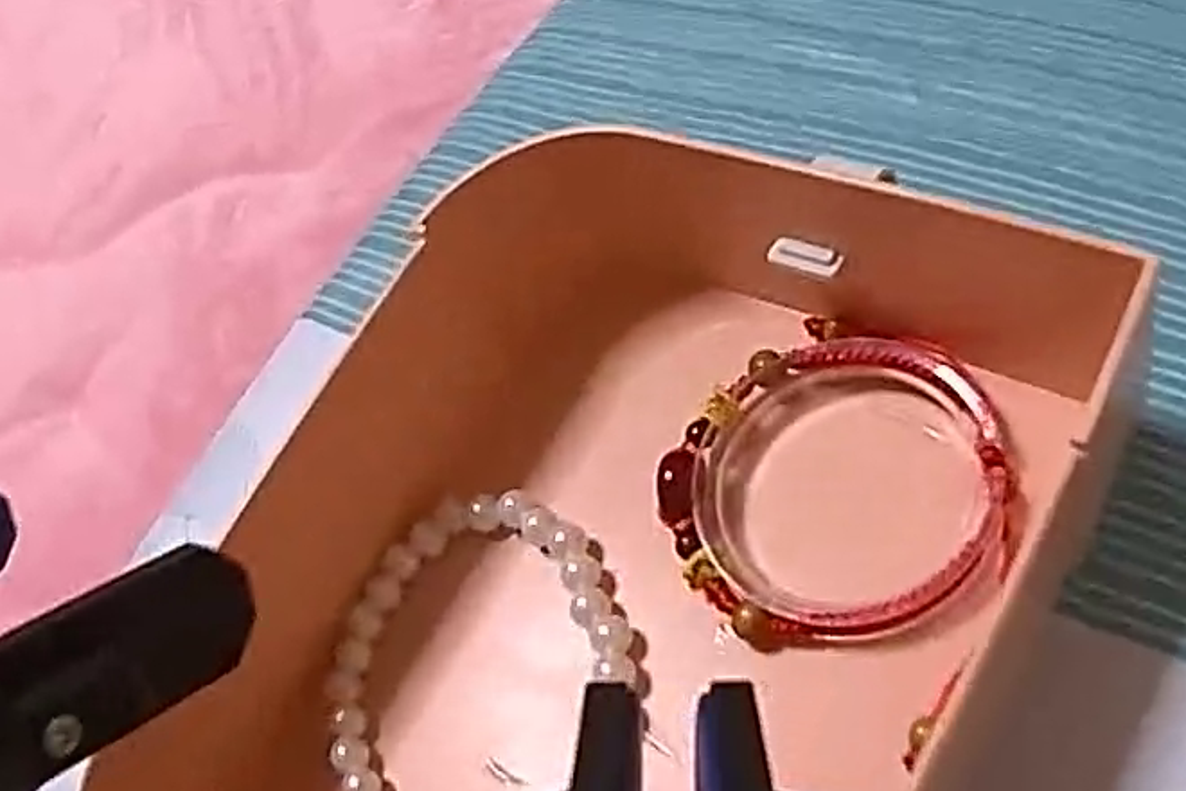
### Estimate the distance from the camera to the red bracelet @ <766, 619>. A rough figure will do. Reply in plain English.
Depth: 19 cm.

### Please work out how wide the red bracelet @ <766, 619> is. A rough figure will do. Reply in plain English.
Approximately 6 cm.

